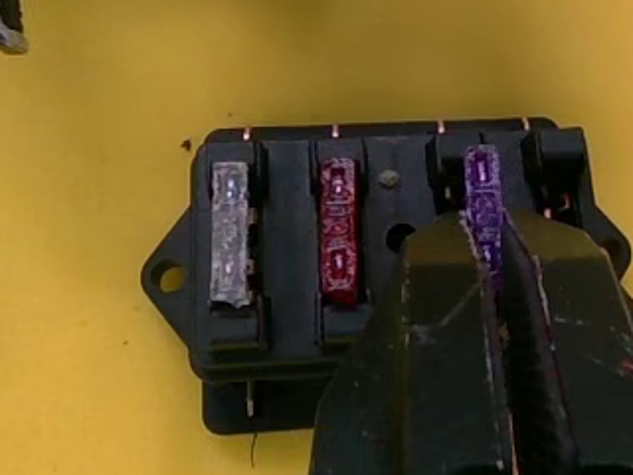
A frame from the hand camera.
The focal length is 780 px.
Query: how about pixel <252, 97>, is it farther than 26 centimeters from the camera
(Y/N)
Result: N
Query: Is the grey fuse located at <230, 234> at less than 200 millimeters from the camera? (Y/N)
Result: Y
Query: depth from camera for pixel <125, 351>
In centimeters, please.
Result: 13.3 centimeters from the camera.
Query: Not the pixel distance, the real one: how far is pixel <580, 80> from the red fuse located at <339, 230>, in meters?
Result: It comes to 0.057 meters.
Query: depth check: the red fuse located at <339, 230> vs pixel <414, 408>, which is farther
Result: I'd go with the red fuse located at <339, 230>.
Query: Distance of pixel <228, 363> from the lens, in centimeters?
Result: Approximately 11.9 centimeters.
